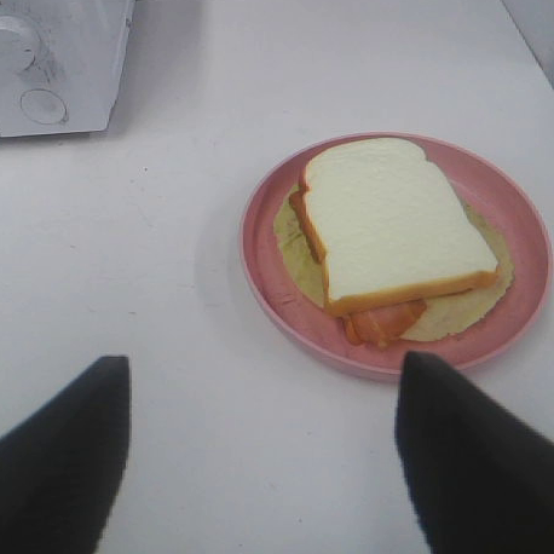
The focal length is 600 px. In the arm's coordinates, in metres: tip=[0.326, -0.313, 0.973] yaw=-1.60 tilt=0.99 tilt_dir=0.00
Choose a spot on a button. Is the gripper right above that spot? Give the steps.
Button: pixel (41, 105)
Going straight down, the gripper lands: below the picture
Gap right in the picture ≈ -0.185 m
Gap up in the picture ≈ 0.339 m
Picture right, in the arm's axes = (cos(yaw), sin(yaw)) = (cos(-1.60), sin(-1.60)) = (-0.029, -1.000)
Picture up, in the arm's axes = (-sin(yaw), cos(yaw)) = (1.000, -0.029)
Move = gap right · picture right + gap up · picture up = -0.185 · (-0.029, -1.000) + 0.339 · (1.000, -0.029) = (0.344, 0.175) m
Target = tip + move = (0.326, -0.313) + (0.344, 0.175) = (0.670, -0.138) m
Length of the move = √(0.344² + 0.175²) = 0.386 m
Lined up (within 0.02 m)? 0.386 ≥ 0.02, so no
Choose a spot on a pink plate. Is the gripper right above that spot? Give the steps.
Pink plate: pixel (479, 184)
Going straight down, the gripper lands: below the picture
Gap right in the picture ≈ 0.158 m
Gap up in the picture ≈ 0.254 m
Picture right, in the arm's axes = (cos(yaw), sin(yaw)) = (cos(-1.60), sin(-1.60)) = (-0.029, -1.000)
Picture up, in the arm's axes = (-sin(yaw), cos(yaw)) = (1.000, -0.029)
Move = gap right · picture right + gap up · picture up = 0.158 · (-0.029, -1.000) + 0.254 · (1.000, -0.029) = (0.249, -0.165) m
Target = tip + move = (0.326, -0.313) + (0.249, -0.165) = (0.575, -0.478) m
Length of the move = √(0.249² + (-0.165)²) = 0.299 m
Lined up (within 0.02 m)? 0.299 ≥ 0.02, so no
